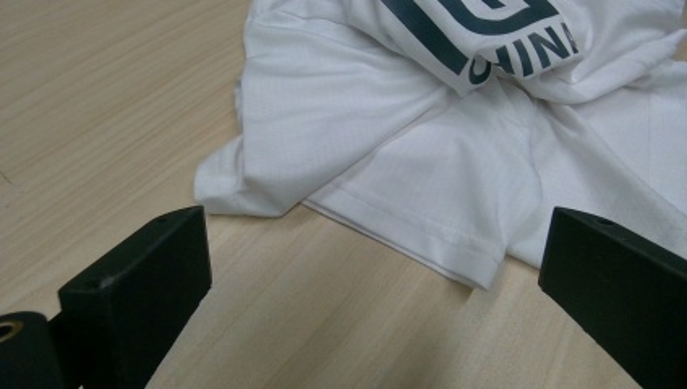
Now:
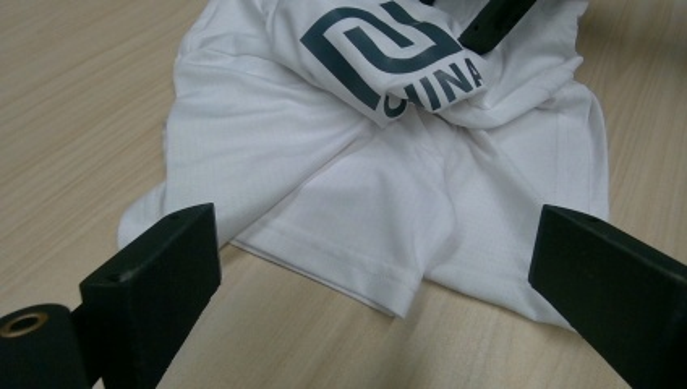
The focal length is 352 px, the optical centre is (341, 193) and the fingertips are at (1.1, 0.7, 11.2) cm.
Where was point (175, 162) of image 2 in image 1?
[251, 118]
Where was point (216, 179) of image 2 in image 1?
[291, 136]
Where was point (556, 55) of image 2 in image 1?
[656, 28]
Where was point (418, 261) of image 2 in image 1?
[502, 234]
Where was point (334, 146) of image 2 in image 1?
[411, 112]
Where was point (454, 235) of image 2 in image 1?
[539, 211]
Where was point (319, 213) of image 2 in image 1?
[395, 179]
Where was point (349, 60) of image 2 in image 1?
[434, 20]
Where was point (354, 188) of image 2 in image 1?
[431, 156]
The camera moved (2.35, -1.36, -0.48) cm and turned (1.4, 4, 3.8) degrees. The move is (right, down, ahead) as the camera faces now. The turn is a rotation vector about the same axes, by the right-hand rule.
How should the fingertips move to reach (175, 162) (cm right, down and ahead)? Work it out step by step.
In image 1: (251, 118)
Lens distortion: small
Corrected for the turn = (251, 118) rotated by (-1.4, -4, -3.8) degrees = (220, 132)
Disparity in x = 220 - 175 = 45 px
Pixels from centre = 220 - 341 = -121 px
Depth = (focal length * move right - pixels from centre * move ahead) / disparity = (352 * 2.35 - (-121) * (-0.48)) / 45 = (827.2 - 58.08) / 45 = 769.12 / 45 = 17.1 cm
Right of the camera = (x - centre x) * depth / focal length = (175 - 341) * 17.1 / 352 = -8.1 cm
Down from the camera = (y - centre y) * depth / focal length = (162 - 193) * 17.1 / 352 = -1.5 cm
Offset = (right, down, depth) - fingertips = (-8.1, -1.5, 17.1) - (1.1, 0.7, 11.2) = (-9.2, -2.2, 5.9) cm
Is that point where the fingertips would close? no
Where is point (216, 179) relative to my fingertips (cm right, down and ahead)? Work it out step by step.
In image 1: (291, 136)
Lens distortion: small
Corrected for the turn = (291, 136) rotated by (-1.4, -4, -3.8) degrees = (262, 148)
Disparity in x = 262 - 216 = 46 px
Pixels from centre = 262 - 341 = -79 px
Depth = (focal length * move right - pixels from centre * move ahead) / disparity = (352 * 2.35 - (-79) * (-0.48)) / 46 = (827.2 - 37.92) / 46 = 789.28 / 46 = 17.2 cm
Right of the camera = (x - centre x) * depth / focal length = (216 - 341) * 17.2 / 352 = -6.1 cm
Down from the camera = (y - centre y) * depth / focal length = (179 - 193) * 17.2 / 352 = -0.7 cm
Offset = (right, down, depth) - fingertips = (-6.1, -0.7, 17.2) - (1.1, 0.7, 11.2) = (-7.2, -1.4, 6.0) cm
Is that point where the fingertips would close? no
